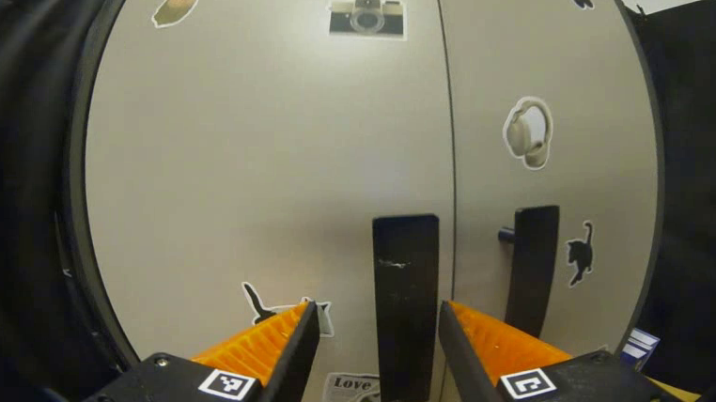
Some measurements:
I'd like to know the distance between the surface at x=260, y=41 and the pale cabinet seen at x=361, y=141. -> 8.3cm
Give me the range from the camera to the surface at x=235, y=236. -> 14.0cm
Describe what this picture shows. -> A gripper with orange finger pads faces a pale two-door cabinet with black handles and several stickers, including black cats.
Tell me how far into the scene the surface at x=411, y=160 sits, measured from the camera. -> 14.1cm
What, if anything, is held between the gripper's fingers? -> The gripper isn't holding anything; its fingers are open in front of a black handle.
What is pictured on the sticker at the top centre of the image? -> A camera
